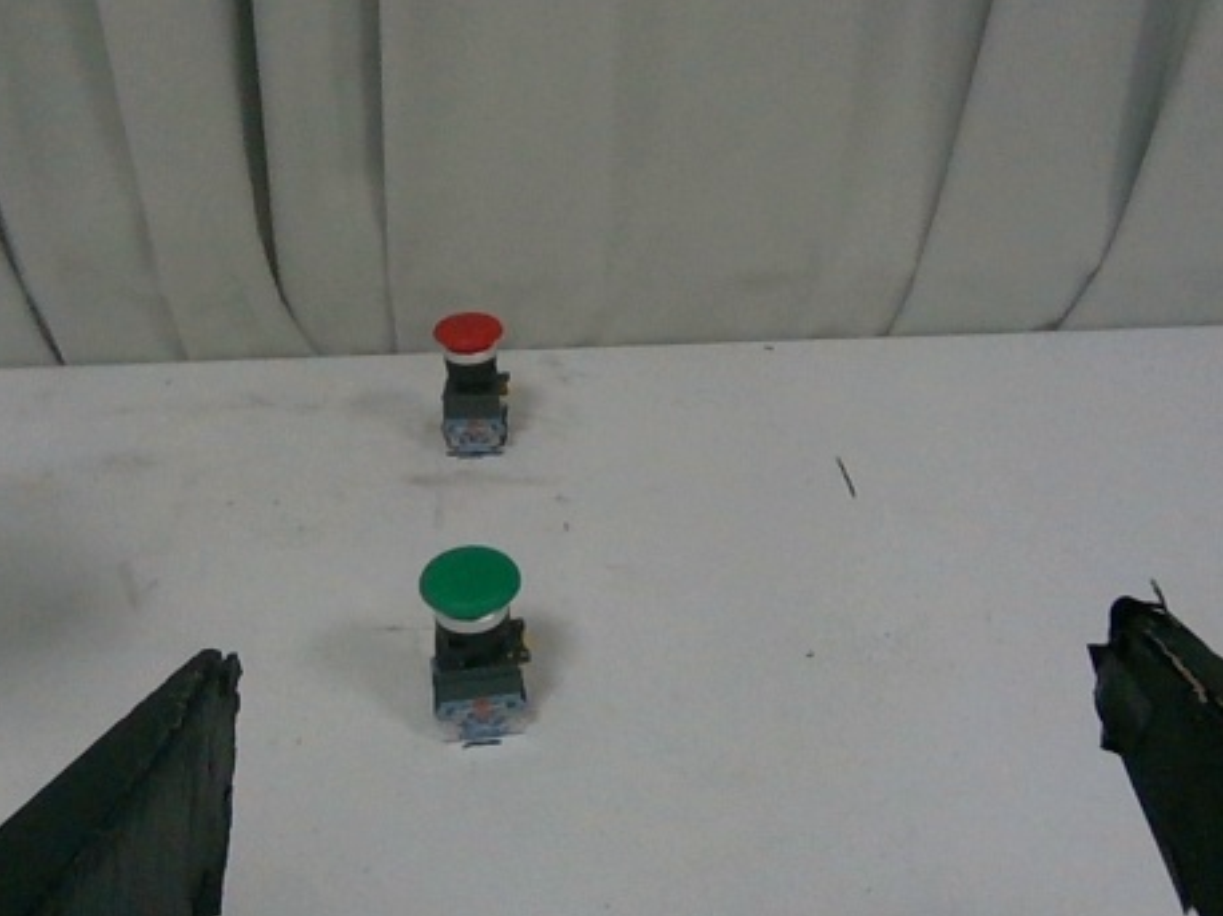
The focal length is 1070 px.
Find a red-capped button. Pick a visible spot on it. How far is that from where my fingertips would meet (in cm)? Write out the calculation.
Where the fingertips would meet: pixel (627, 654), depth ≈ 10.0 cm
Red-capped button: pixel (468, 335), depth ≈ 58.5 cm
Forward = object depth - fingertip depth = 58.5 - 10.0 = 48.5 cm
Right of the fingertips ≈ -4.9 cm
Down from the fingertips ≈ -6.7 cm
Distance = sqrt(forward^2 + right^2 + down^2) = sqrt(48.5^2 + (-4.9)^2 + (-6.7)^2) = 49.2 cm
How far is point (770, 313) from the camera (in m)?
0.706
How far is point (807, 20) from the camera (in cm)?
58.5
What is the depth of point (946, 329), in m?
0.720
